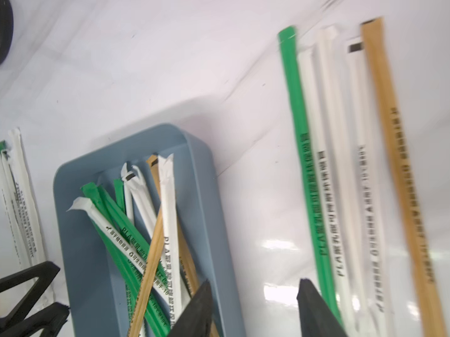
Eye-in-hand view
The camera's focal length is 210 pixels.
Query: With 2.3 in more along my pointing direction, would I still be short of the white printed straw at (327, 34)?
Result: Yes.
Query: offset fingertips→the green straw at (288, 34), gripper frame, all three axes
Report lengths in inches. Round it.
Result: Right by 1 in, then up by 4 in, then forward by 6 in.
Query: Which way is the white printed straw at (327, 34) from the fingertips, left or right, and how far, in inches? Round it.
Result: Right by 2 in.
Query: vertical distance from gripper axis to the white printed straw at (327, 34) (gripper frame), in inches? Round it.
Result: Up by 4 in.
